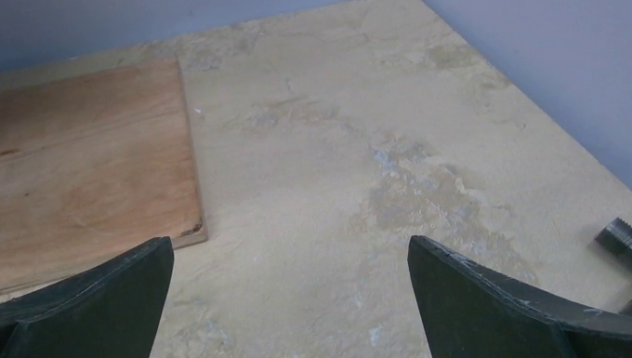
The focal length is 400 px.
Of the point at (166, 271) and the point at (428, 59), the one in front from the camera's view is the point at (166, 271).
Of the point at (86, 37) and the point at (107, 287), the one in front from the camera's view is the point at (107, 287).
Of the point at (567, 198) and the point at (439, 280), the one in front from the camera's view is the point at (439, 280).
